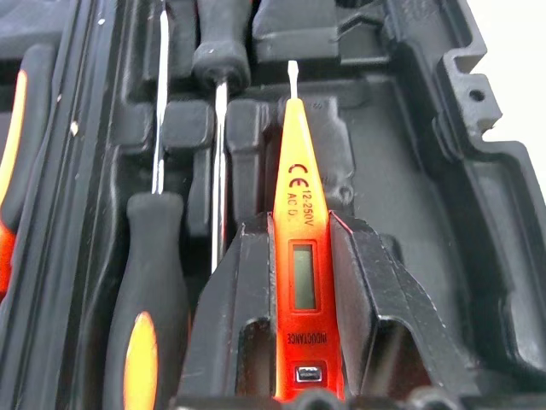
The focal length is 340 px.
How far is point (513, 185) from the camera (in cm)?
10.7
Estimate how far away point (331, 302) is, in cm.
8.5
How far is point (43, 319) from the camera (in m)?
0.10
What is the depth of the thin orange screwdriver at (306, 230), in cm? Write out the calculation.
Actual span ≈ 1.5 cm
Endpoints: (275, 231), (329, 230)
Span in the image = √((329 − 275)² + (231 − 230)²) = 54 px
Distance = focal length × actual span / span in the image = 340 × 1.5 / 54 = 9.4 cm
